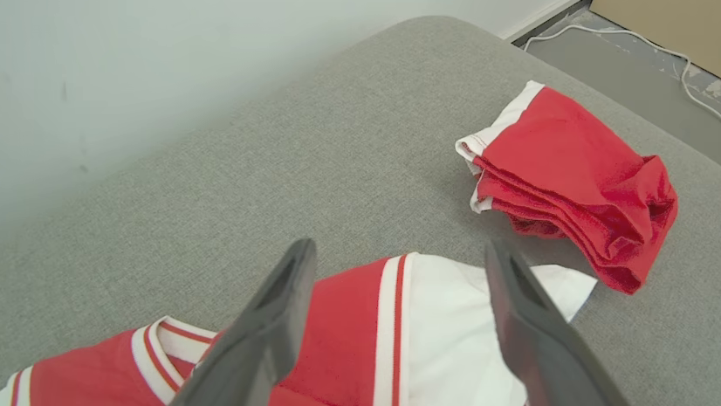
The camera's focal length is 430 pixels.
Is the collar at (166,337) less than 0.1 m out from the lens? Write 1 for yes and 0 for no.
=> 0
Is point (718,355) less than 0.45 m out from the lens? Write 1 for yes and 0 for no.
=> 1
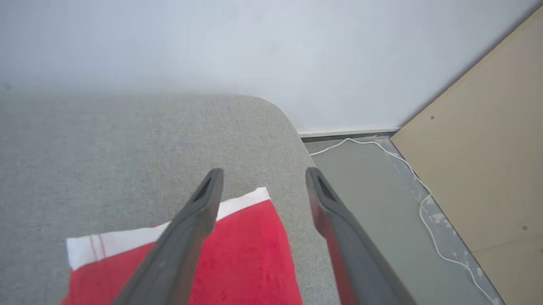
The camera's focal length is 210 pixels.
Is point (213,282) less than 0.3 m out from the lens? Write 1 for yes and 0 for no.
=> 1
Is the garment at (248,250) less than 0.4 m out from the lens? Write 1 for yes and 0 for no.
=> 1
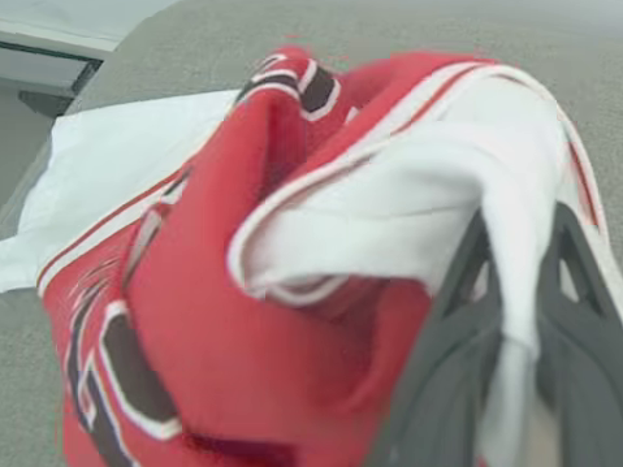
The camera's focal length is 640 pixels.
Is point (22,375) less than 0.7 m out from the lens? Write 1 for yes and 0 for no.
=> 1
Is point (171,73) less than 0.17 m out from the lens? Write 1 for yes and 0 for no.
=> 0
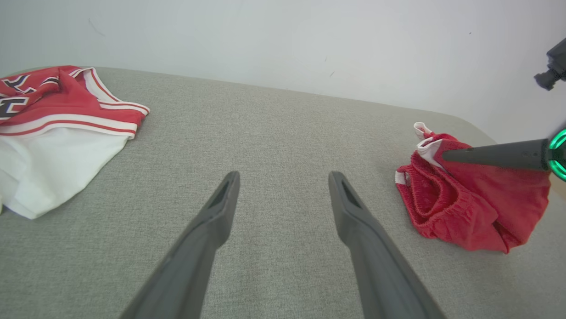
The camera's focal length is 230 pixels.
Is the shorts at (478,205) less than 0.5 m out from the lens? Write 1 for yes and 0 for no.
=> 1
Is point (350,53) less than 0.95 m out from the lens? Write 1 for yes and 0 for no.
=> 1
